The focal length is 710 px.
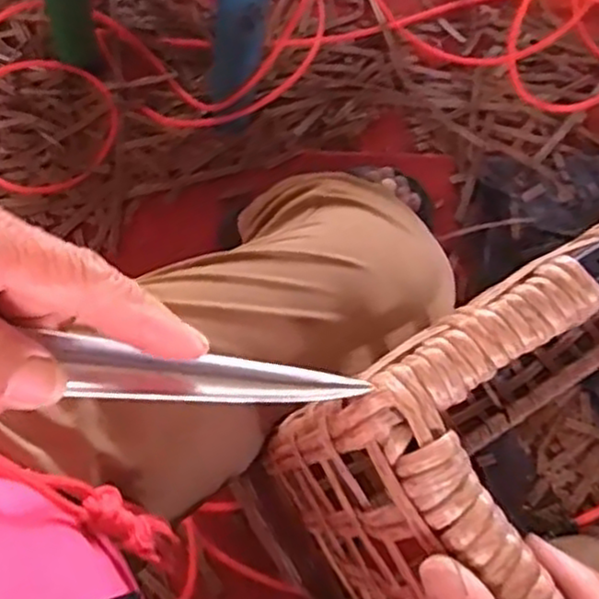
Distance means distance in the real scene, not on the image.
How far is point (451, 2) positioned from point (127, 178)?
1.938 feet

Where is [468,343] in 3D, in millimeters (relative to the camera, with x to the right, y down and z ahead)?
(53, 13, 247)

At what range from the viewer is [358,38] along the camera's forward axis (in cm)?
108.3

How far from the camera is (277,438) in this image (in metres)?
0.438

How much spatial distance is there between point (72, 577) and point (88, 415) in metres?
0.087

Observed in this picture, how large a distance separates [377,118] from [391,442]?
2.823 feet

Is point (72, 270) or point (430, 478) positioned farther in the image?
point (430, 478)

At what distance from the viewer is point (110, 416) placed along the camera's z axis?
388 millimetres

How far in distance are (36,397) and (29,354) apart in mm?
13

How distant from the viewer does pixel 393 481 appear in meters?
0.238

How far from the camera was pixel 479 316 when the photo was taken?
0.251 m

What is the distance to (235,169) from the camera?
3.191ft

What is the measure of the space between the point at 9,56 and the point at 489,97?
2.346ft

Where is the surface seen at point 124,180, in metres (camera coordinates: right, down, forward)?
(-0.243, -0.164, 0.940)

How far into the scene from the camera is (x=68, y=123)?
3.102 feet

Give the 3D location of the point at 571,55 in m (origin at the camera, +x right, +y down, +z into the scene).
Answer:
(0.411, -0.383, 1.138)

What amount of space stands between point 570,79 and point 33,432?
1.021m

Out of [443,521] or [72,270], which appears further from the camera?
[443,521]

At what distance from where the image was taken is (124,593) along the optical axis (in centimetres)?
34.8

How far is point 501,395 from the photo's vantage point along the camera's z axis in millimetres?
934
